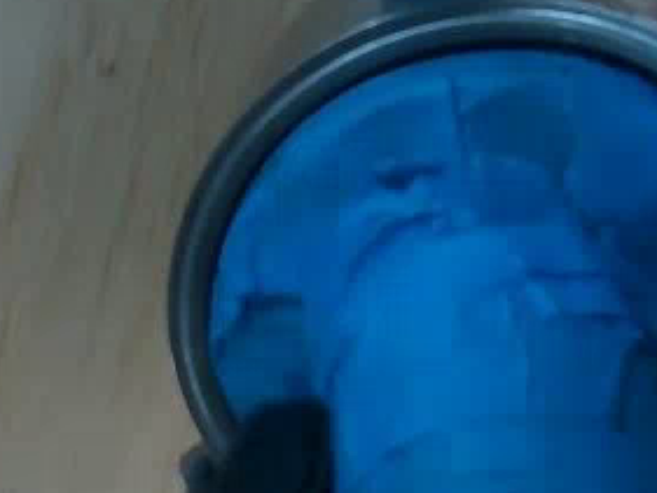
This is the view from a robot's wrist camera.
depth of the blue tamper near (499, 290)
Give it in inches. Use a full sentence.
The camera is separated from the blue tamper near (499, 290) by 4.0 inches.
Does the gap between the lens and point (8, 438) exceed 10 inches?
No
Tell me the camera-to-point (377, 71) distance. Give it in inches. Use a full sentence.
Point (377, 71) is at a depth of 4.5 inches.
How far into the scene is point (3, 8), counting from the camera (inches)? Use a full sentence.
Point (3, 8) is at a depth of 6.1 inches.
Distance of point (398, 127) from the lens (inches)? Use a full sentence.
The distance between the lens and point (398, 127) is 4.4 inches.
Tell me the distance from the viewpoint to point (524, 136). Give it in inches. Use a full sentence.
The estimated depth of point (524, 136) from the camera is 4.3 inches.
